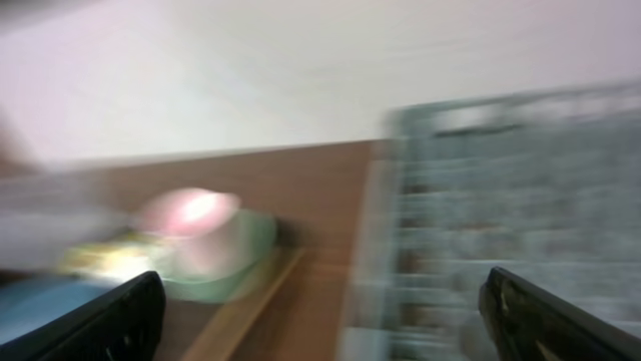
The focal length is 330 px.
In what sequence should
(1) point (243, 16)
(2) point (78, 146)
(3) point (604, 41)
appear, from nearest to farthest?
(3) point (604, 41) < (1) point (243, 16) < (2) point (78, 146)

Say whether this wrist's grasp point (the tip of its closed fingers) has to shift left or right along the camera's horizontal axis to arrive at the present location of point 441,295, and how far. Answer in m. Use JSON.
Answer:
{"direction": "right", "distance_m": 0.105}

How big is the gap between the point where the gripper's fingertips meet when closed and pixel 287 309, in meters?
0.236

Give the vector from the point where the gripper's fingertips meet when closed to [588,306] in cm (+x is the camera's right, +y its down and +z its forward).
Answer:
(19.9, 5.8, 14.2)

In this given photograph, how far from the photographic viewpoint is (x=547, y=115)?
0.403m

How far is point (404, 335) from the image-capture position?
0.244m

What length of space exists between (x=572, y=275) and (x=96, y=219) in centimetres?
66.9

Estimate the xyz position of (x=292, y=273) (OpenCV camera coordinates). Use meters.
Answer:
(-0.027, 0.102, 0.353)

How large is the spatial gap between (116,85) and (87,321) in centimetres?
81.1

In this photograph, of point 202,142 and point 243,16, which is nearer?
point 243,16

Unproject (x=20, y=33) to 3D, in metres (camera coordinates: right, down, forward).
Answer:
(-0.671, -0.328, 0.729)

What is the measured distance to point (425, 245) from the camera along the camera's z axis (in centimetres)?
32.8

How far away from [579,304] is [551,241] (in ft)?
0.234

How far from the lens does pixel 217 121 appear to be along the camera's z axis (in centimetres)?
69.8

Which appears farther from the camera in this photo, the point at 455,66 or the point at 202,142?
the point at 202,142

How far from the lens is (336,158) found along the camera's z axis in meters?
0.587

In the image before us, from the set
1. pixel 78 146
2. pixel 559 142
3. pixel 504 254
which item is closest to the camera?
pixel 504 254

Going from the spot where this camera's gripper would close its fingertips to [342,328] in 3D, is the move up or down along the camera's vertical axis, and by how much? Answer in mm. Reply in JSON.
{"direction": "down", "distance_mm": 95}

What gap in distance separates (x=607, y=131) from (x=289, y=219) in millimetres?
410

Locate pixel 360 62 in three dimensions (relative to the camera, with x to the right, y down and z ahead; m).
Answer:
(0.073, -0.200, 0.559)

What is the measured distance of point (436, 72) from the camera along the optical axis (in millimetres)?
534

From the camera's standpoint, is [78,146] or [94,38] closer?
[94,38]

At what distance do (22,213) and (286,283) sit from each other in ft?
1.942

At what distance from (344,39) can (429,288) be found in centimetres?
42.7

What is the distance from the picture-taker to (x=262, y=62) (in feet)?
1.988

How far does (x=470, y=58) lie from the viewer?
509 millimetres

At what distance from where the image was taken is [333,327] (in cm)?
28.5
